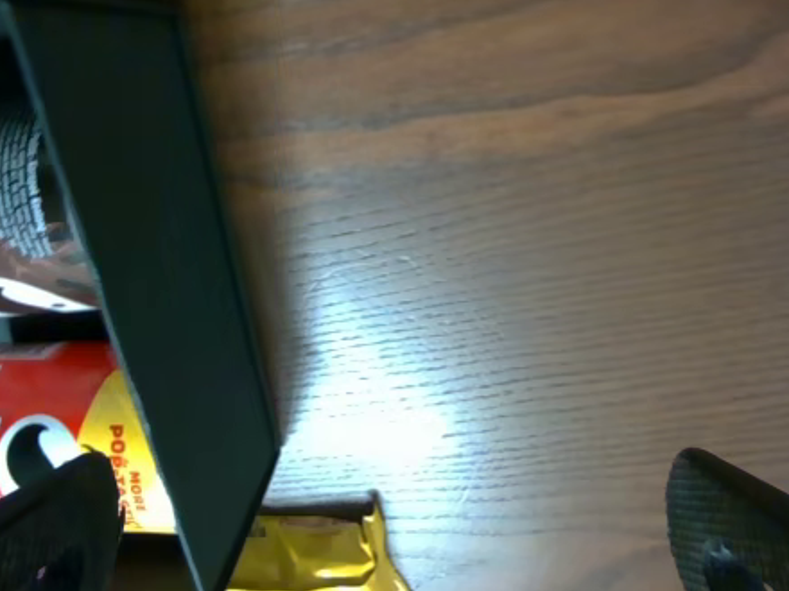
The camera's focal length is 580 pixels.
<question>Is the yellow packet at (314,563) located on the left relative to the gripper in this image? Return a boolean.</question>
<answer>True</answer>
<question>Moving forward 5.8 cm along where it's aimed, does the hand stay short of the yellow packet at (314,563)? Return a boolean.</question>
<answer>True</answer>
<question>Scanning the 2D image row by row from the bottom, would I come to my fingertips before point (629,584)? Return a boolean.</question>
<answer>False</answer>
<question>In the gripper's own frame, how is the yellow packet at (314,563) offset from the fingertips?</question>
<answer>Left 3.0 cm; down 14.2 cm; forward 10.5 cm</answer>
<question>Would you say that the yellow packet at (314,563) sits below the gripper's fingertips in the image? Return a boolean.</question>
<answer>True</answer>
